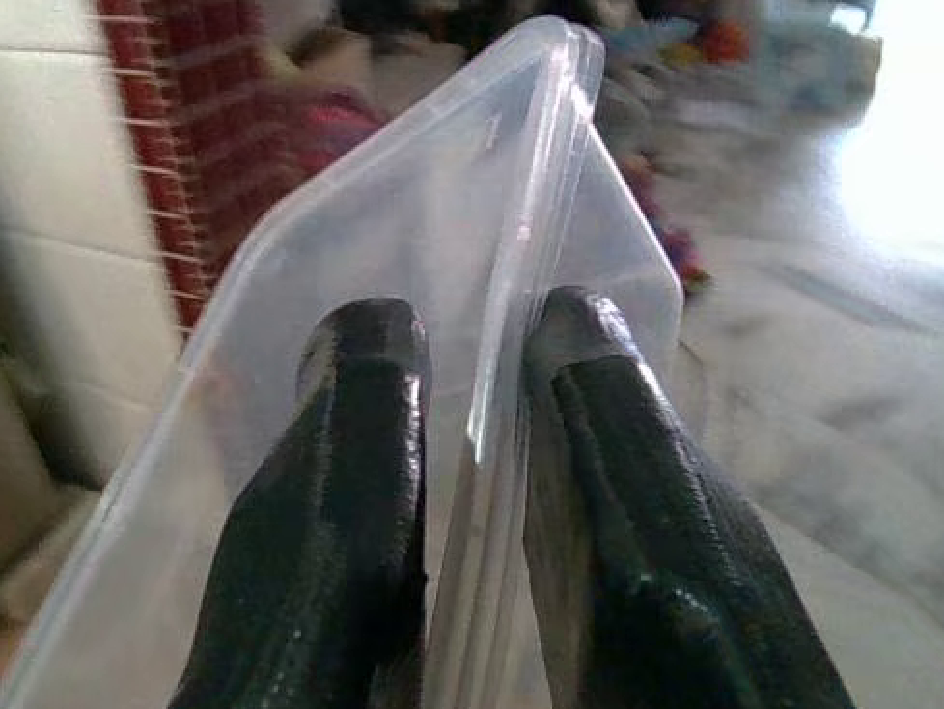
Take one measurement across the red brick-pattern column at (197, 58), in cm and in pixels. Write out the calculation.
Physical span: about 15.5 cm
Endpoints: (116, 79), (264, 41)
Apparent span = sqrt((264 - 116)^2 + (79 - 41)^2) = 153 px
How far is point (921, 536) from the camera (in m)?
0.97
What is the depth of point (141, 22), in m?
0.67
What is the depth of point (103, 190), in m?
0.83
